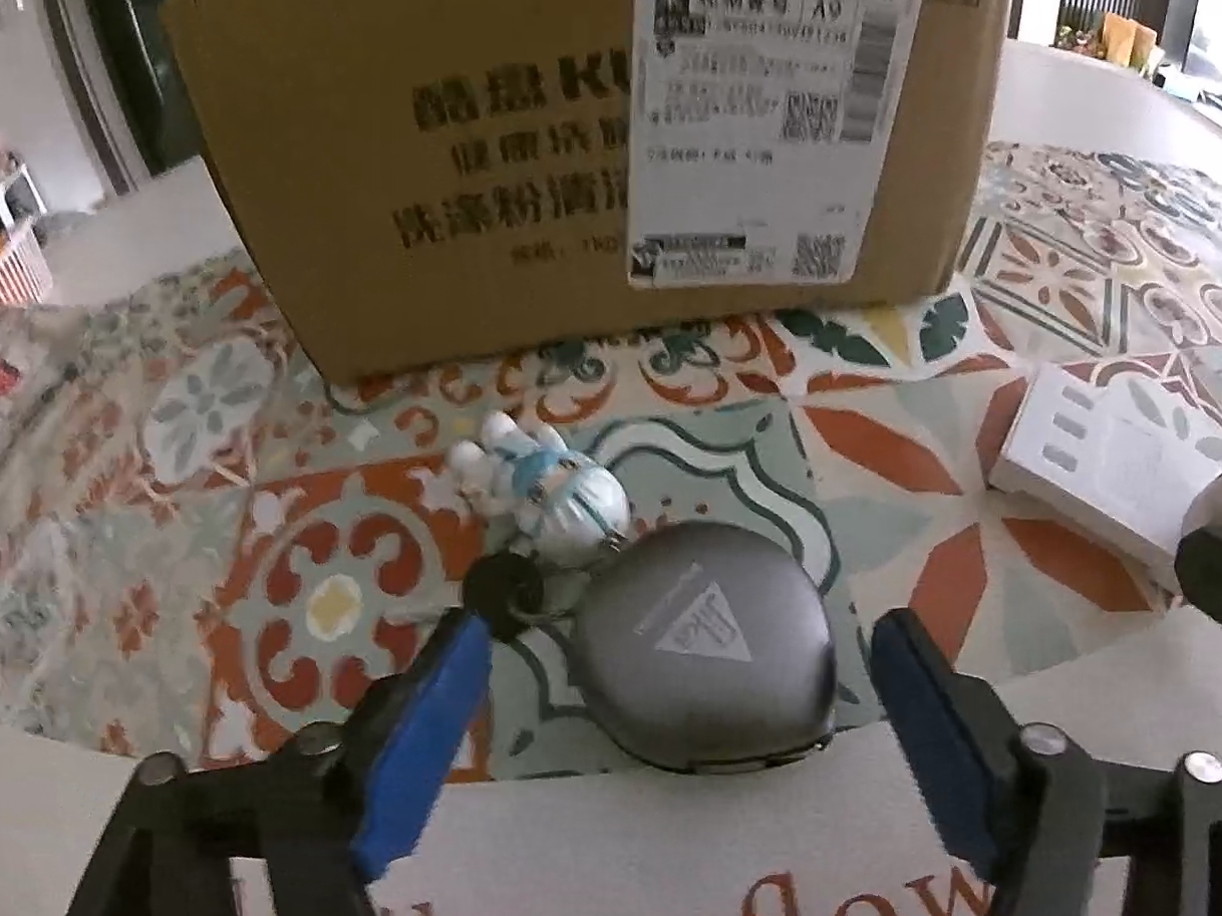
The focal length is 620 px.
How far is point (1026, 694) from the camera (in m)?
0.127
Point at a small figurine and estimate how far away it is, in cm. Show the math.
Location: (565, 501)
Edges: (515, 523), (571, 449)
Size in pixels = sqrt((571 - 515)**2 + (523 - 449)**2) = 93 px
True size ~ 2.2 cm
Depth = focal length * true size / size in pixels = 620 * 2.2 / 93 = 14.7 cm
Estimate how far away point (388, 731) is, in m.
0.071
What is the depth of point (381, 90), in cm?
12.3
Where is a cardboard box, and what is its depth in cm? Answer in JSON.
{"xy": [370, 61], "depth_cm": 11.6}
